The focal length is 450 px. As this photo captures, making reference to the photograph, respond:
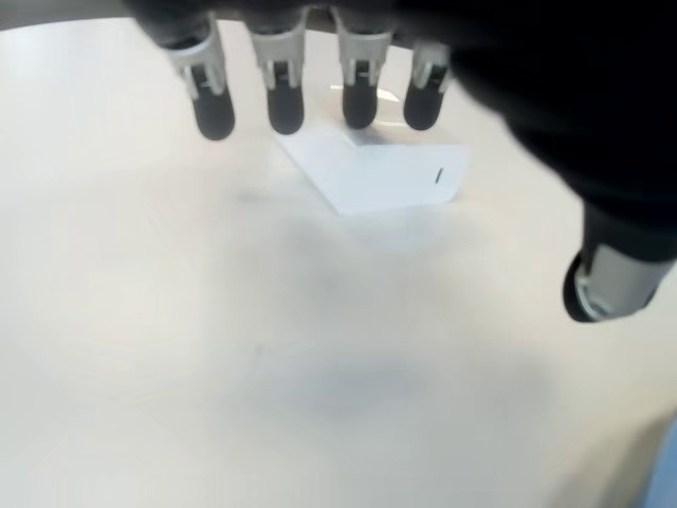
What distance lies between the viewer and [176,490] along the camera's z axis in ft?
0.26

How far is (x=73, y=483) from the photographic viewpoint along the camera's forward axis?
7.1cm

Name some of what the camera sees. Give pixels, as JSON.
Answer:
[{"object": "charger", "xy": [376, 175]}]

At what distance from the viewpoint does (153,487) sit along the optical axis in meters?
0.08
